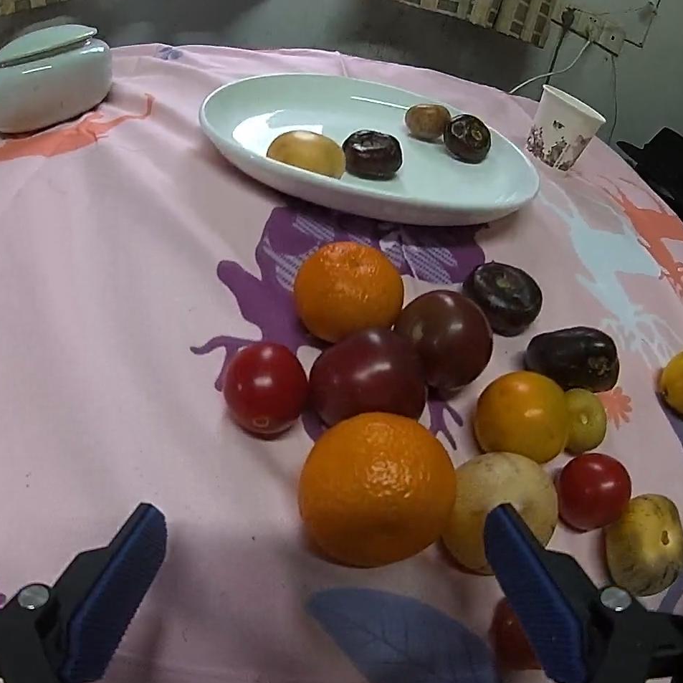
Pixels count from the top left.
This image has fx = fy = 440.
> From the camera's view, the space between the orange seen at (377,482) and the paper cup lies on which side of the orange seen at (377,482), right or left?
Right
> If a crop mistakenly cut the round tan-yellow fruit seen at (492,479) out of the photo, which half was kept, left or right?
Left
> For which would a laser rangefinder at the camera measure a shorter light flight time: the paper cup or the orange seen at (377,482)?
The orange
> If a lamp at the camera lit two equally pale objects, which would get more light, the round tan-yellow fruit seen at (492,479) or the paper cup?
The round tan-yellow fruit
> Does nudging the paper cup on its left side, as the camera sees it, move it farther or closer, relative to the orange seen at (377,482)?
Farther
